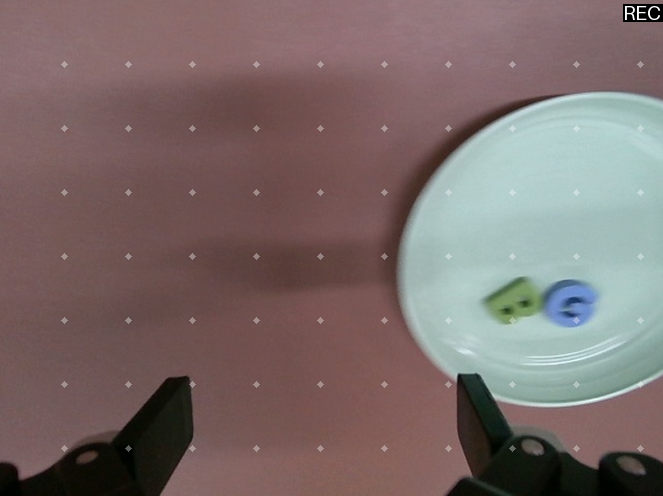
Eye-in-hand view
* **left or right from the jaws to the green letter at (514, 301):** right
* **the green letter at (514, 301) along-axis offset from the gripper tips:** 4.6 inches
